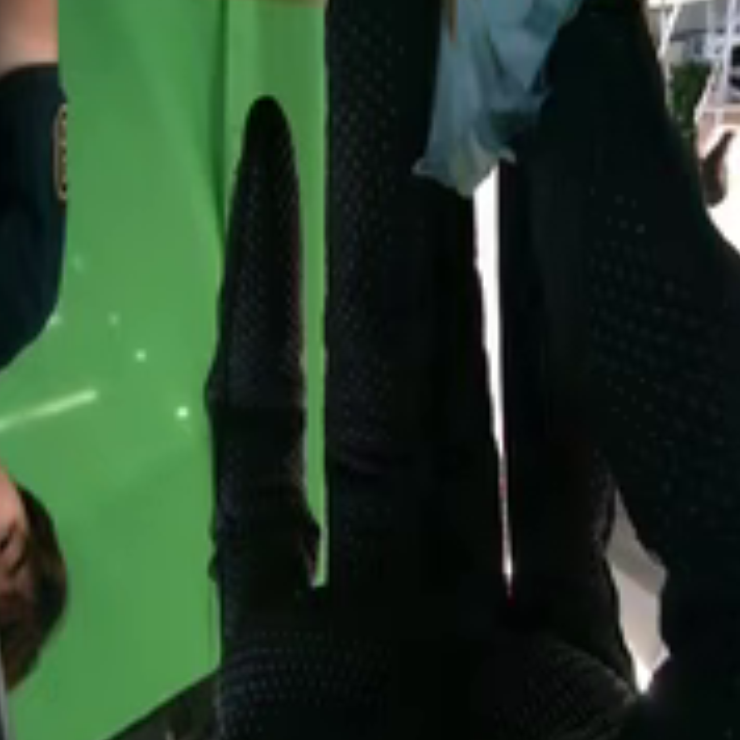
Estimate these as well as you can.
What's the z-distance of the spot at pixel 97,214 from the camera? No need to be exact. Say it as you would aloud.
one hundred twenty-two centimetres

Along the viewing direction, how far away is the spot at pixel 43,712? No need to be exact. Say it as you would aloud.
one hundred thirty-eight centimetres

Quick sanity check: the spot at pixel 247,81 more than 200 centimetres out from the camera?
no

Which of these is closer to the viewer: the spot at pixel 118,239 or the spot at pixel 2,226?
the spot at pixel 2,226

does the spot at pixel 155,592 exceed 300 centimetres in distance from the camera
no

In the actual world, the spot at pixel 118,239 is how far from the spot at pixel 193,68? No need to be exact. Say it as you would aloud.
thirty-two centimetres

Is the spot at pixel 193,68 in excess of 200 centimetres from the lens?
no

